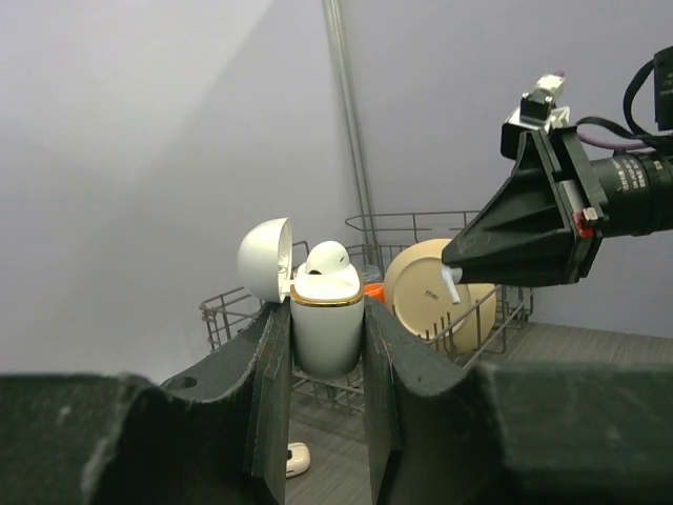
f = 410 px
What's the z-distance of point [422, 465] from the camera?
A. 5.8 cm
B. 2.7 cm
A
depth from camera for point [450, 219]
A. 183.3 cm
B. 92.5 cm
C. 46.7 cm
B
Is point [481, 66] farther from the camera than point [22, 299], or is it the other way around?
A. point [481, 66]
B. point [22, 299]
A
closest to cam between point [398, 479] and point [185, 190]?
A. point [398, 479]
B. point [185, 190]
A
